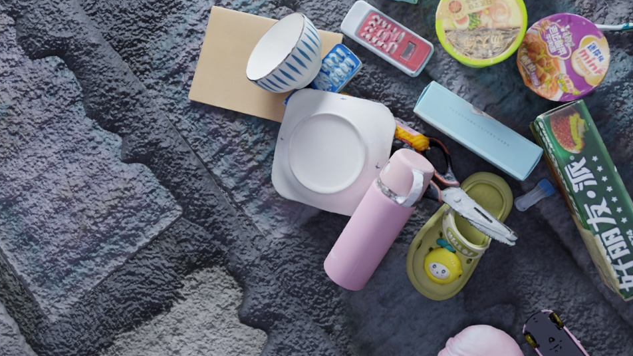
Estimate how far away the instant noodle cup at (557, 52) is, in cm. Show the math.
Opposite edges: (517, 57), (610, 57)
Physical span across the line of sight ≈ 12.3 cm
Span in pixels = 610 − 517 = 93 px
Focal length ≈ 610 px
Depth = focal length × physical span / span in pixels = 610 × 12.3 / 93 = 80.7 cm
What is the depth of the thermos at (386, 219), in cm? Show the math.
Opposite edges: (419, 153), (339, 286)
Physical span across the line of sight ≈ 20.2 cm
Span in pixels = √((419 − 339)² + (286 − 153)²) = 155 px
Depth = focal length × physical span / span in pixels = 610 × 20.2 / 155 = 79.5 cm
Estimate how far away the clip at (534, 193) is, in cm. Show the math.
Opposite edges: (517, 209), (551, 183)
Physical span across the line of sight ≈ 5.9 cm
Span in pixels = √((551 − 517)² + (209 − 183)²) = 43 px
Depth = focal length × physical span / span in pixels = 610 × 5.9 / 43 = 83.7 cm
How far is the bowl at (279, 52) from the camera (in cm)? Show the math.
Opposite edges: (286, 15), (286, 92)
Physical span across the line of sight ≈ 10.7 cm
Span in pixels = 92 − 15 = 77 px
Depth = focal length × physical span / span in pixels = 610 × 10.7 / 77 = 84.8 cm
